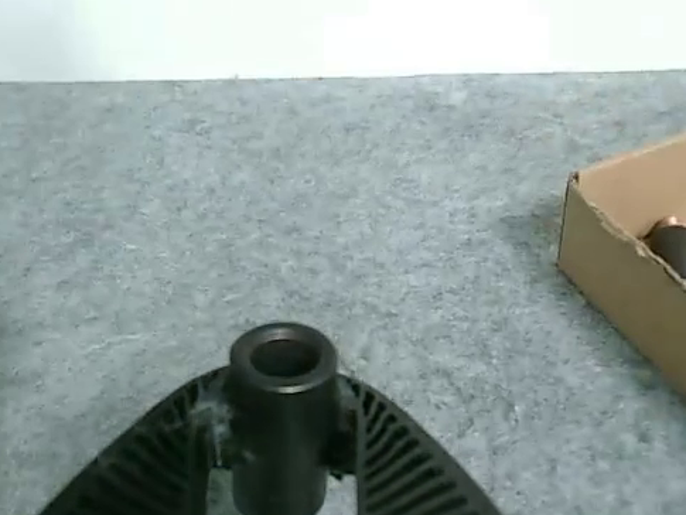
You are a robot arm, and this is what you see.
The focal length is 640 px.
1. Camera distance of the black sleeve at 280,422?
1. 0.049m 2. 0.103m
2
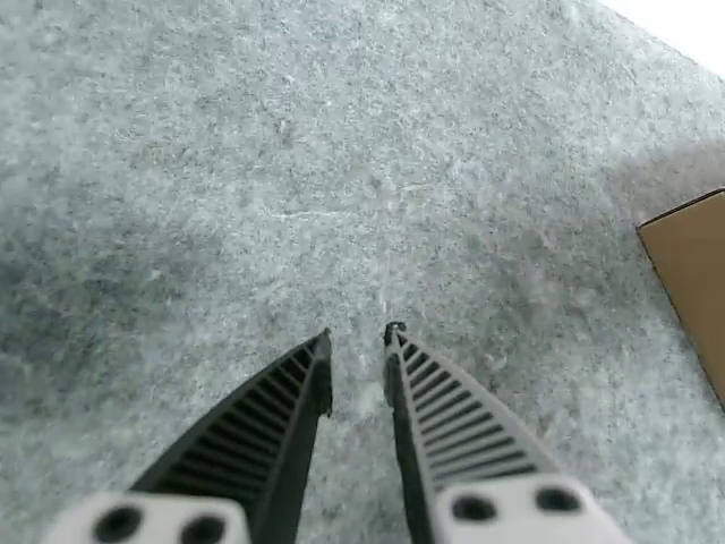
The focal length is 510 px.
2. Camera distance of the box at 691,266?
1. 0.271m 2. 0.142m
1
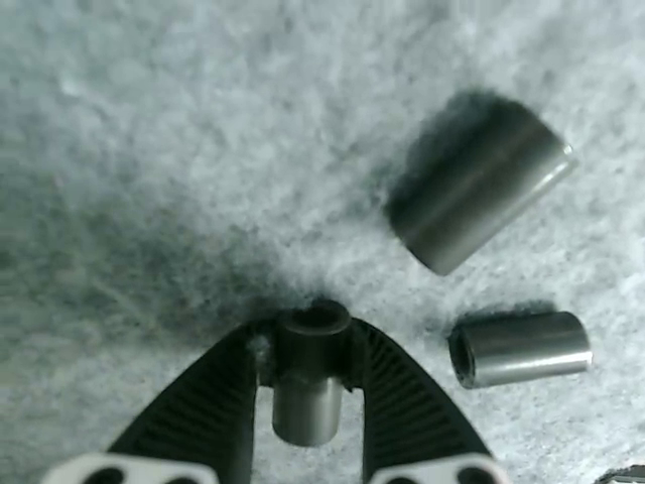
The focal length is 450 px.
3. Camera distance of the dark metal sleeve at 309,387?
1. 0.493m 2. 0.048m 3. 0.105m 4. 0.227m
3
